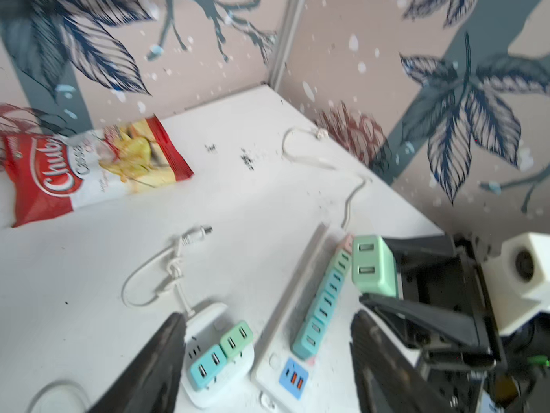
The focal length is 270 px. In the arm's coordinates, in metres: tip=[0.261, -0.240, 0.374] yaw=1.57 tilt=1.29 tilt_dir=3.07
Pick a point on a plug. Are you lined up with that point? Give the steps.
Plug: pixel (239, 337)
Where the gripper would land if lowered straight down: below the image
Error right in the image ≈ 0.033 m
Error up in the image ≈ 0.077 m
Image right, in the arm's axes = (cos(yaw), sin(yaw)) = (cos(1.57), sin(1.57)) = (0.001, 1.000)
Image up, in the arm's axes = (-sin(yaw), cos(yaw)) = (-1.000, 0.001)
Move = error right × image right + error up × image up = 0.033 × (0.001, 1.000) + 0.077 × (-1.000, 0.001) = (-0.077, 0.033) m
Target = tip + move = (0.261, -0.240) + (-0.077, 0.033) = (0.184, -0.207) m
Length of the move = √((-0.077)² + 0.033²) = 0.084 m
Lined up (within 0.02 m)? 0.084 ≥ 0.02, so no
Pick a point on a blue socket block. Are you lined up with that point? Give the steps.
Blue socket block: pixel (294, 378)
Where the gripper would land if lowered straight down: below the image
Error right in the image ≈ 0.121 m
Error up in the image ≈ 0.049 m
Image right, in the arm's axes = (cos(yaw), sin(yaw)) = (cos(1.57), sin(1.57)) = (0.001, 1.000)
Image up, in the arm's axes = (-sin(yaw), cos(yaw)) = (-1.000, 0.001)
Move = error right × image right + error up × image up = 0.121 × (0.001, 1.000) + 0.049 × (-1.000, 0.001) = (-0.049, 0.121) m
Target = tip + move = (0.261, -0.240) + (-0.049, 0.121) = (0.212, -0.119) m
Length of the move = √((-0.049)² + 0.121²) = 0.131 m
Lined up (within 0.02 m)? 0.131 ≥ 0.02, so no
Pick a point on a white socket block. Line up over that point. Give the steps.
White socket block: pixel (535, 289)
Where the gripper would land if lowered straight down: below the image
Error right in the image ≈ 0.182 m
Error up in the image ≈ 0.039 m
Image right, in the arm's axes = (cos(yaw), sin(yaw)) = (cos(1.57), sin(1.57)) = (0.001, 1.000)
Image up, in the arm's axes = (-sin(yaw), cos(yaw)) = (-1.000, 0.001)
Move = error right × image right + error up × image up = 0.182 × (0.001, 1.000) + 0.039 × (-1.000, 0.001) = (-0.039, 0.182) m
Target = tip + move = (0.261, -0.240) + (-0.039, 0.182) = (0.222, -0.058) m
Length of the move = √((-0.039)² + 0.182²) = 0.186 m
Lined up already (within 0.02 m)? 0.186 ≥ 0.02, so no
